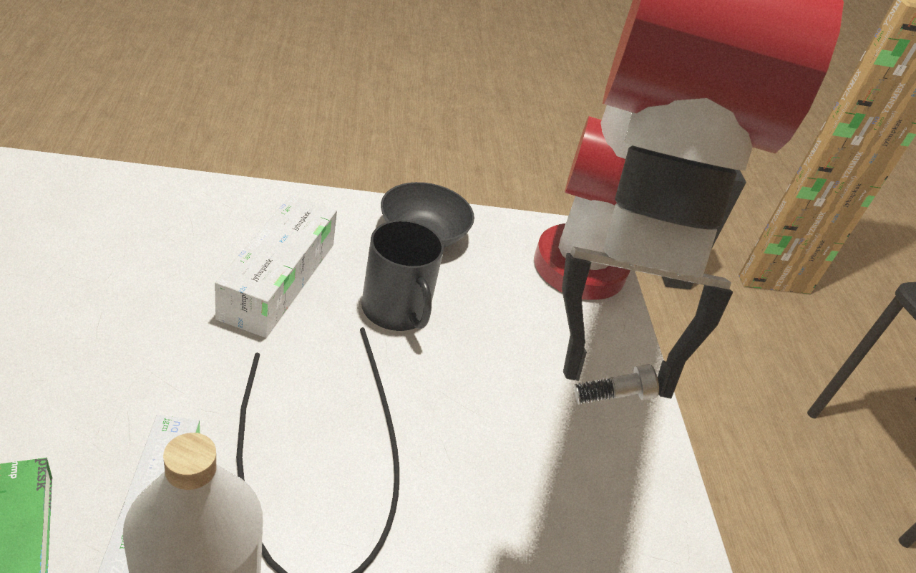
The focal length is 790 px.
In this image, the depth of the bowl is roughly 47 inches.
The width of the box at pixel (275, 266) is 3 inches.
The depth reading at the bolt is 22 inches.
